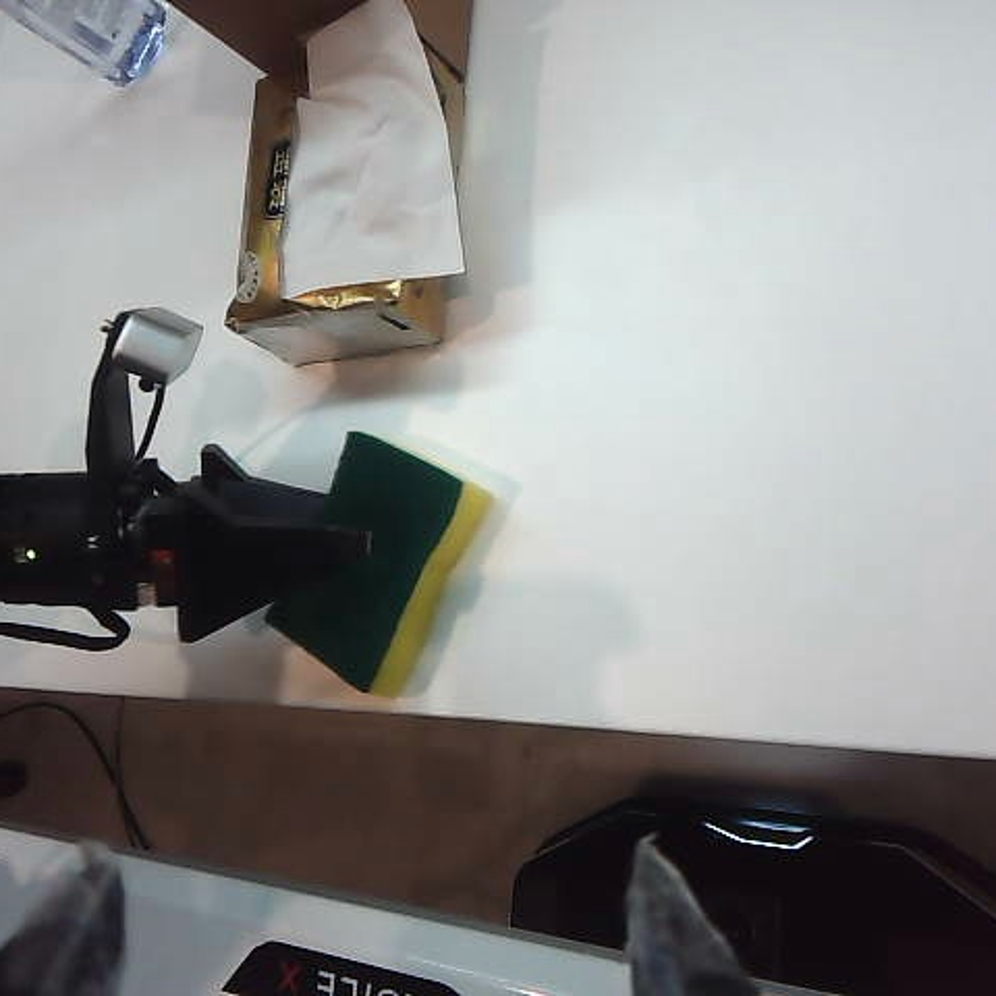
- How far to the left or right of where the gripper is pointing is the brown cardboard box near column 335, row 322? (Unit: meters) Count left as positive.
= +0.062
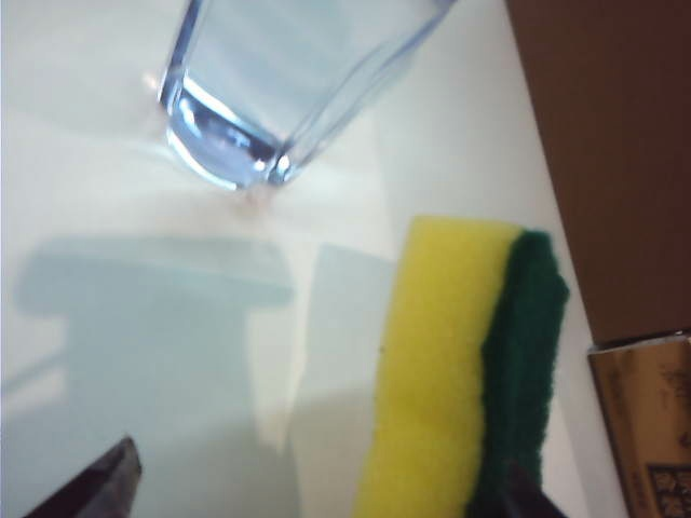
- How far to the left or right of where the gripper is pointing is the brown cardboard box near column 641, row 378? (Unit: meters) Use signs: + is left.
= -0.148
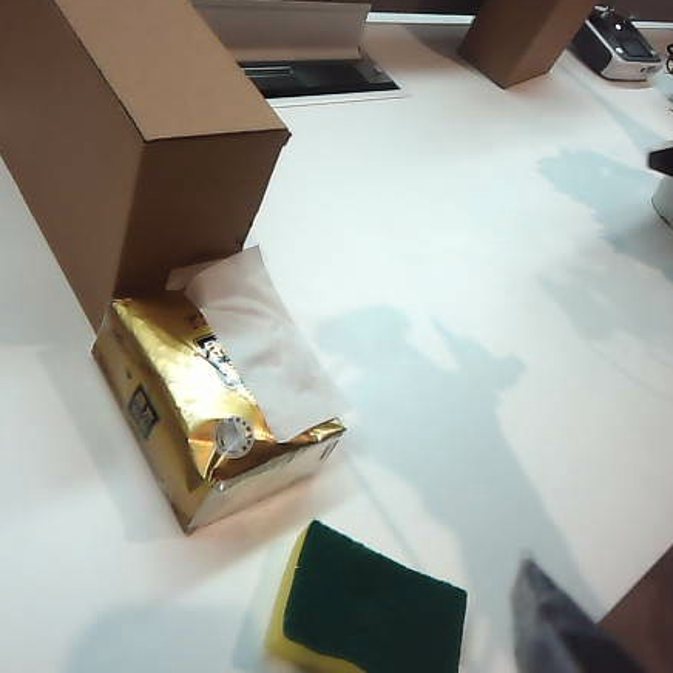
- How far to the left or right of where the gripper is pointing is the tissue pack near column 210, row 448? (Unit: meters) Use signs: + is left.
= +0.046
